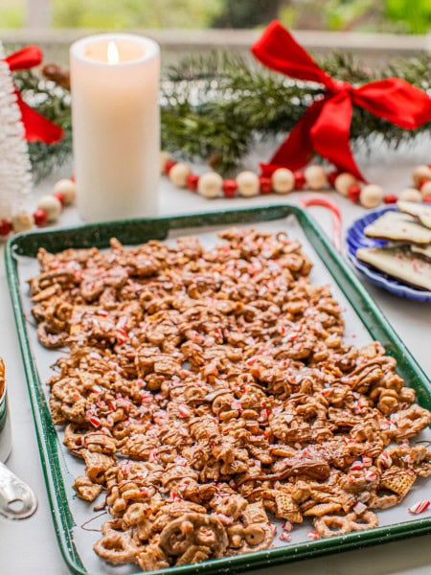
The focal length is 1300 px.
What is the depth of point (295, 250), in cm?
108.1
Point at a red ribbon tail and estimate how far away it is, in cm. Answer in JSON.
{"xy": [336, 133], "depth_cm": 116.5}
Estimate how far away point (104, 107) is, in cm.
108.8
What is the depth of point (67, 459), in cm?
89.4
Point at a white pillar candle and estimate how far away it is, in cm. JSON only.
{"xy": [116, 126], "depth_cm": 109.5}
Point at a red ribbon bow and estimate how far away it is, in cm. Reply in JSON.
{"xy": [27, 112], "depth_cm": 114.4}
